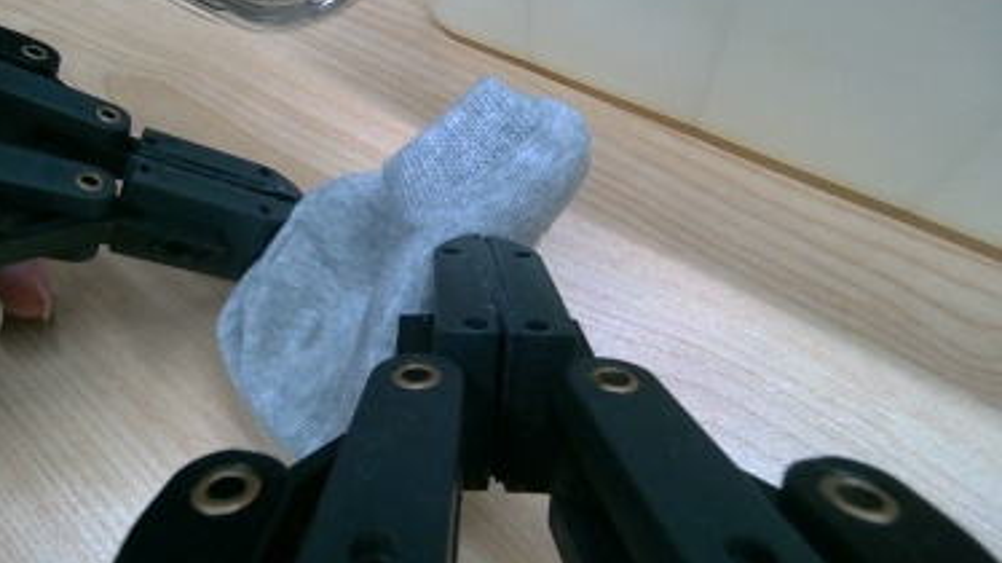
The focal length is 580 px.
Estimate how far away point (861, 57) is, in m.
0.125
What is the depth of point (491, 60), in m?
0.203
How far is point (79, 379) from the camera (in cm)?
15.0
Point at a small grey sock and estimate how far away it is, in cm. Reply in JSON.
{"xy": [483, 178], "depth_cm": 9.5}
